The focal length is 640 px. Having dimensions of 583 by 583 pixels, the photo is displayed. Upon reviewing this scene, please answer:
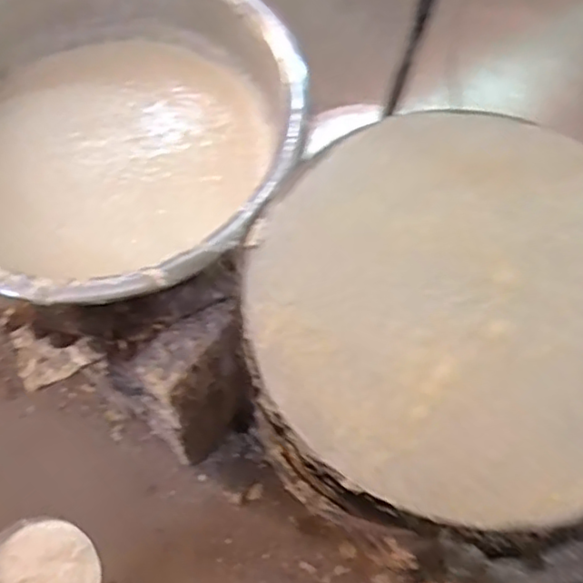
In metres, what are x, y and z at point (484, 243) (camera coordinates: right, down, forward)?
(0.163, -0.039, 0.568)

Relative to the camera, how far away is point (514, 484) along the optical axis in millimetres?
497

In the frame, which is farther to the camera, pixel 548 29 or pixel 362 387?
pixel 548 29

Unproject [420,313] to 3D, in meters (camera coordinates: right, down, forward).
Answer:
(0.106, 0.020, 0.543)

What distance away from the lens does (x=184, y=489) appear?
1287 millimetres

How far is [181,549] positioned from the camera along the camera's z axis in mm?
1232

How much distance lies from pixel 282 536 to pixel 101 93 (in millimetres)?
873

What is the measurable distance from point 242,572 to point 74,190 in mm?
804

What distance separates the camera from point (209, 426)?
4.280ft

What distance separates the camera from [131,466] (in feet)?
4.323

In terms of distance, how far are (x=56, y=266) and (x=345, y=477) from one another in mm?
470

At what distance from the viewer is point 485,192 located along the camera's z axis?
585 millimetres

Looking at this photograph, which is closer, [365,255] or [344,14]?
[365,255]

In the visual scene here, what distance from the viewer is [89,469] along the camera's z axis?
4.316 ft

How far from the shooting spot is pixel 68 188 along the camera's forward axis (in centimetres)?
82.5

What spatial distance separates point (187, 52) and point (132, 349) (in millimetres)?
424

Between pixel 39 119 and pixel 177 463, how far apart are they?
0.758 meters

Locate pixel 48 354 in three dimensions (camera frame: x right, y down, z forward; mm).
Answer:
(-302, 79, 760)

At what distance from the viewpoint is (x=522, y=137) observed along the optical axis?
1.973 ft

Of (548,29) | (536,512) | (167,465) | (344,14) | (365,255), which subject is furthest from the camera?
(344,14)

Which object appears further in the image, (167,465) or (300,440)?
(167,465)

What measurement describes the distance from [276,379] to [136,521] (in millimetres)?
924

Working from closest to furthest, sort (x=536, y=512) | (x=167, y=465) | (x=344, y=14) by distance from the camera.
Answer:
(x=536, y=512), (x=167, y=465), (x=344, y=14)
